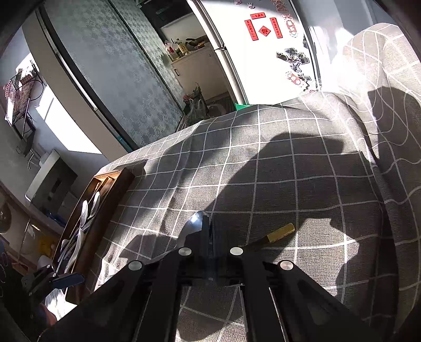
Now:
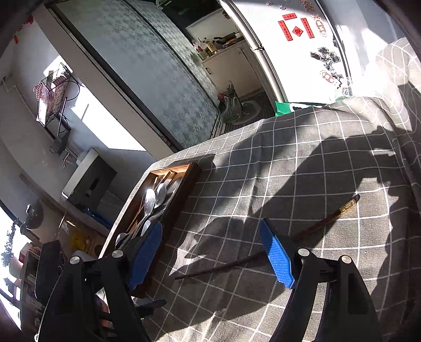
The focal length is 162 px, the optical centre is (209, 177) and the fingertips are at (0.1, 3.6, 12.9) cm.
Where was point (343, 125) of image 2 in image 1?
[292, 124]
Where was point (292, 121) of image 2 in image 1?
[231, 121]
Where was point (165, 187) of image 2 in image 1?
[102, 194]
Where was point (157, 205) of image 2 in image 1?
[92, 214]
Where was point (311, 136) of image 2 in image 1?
[248, 138]
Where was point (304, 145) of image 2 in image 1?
[238, 148]
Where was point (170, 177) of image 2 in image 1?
[108, 183]
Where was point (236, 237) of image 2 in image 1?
[148, 255]
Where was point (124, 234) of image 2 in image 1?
[65, 241]
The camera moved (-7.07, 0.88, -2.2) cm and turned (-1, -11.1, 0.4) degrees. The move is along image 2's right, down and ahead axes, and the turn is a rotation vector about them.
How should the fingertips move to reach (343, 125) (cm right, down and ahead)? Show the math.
Same point in image 1: (292, 124)
Lens distortion: too large to triangulate
Depth ≈ 18.2 cm
Right of the camera ≈ 21.3 cm
Down from the camera ≈ -8.3 cm
Offset = (right, down, depth) - fingertips = (21.3, -8.3, 18.2) - (0.1, 3.6, 12.9) = (21.2, -11.9, 5.3) cm
Would closing now pinch that exact spot? no
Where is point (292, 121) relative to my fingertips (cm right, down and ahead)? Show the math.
Same point in image 1: (231, 121)
Lens distortion: too large to triangulate
Depth ≈ 24.9 cm
Right of the camera ≈ 14.8 cm
Down from the camera ≈ -9.9 cm
Offset = (right, down, depth) - fingertips = (14.8, -9.9, 24.9) - (0.1, 3.6, 12.9) = (14.7, -13.5, 12.0) cm
Would closing now pinch that exact spot? no
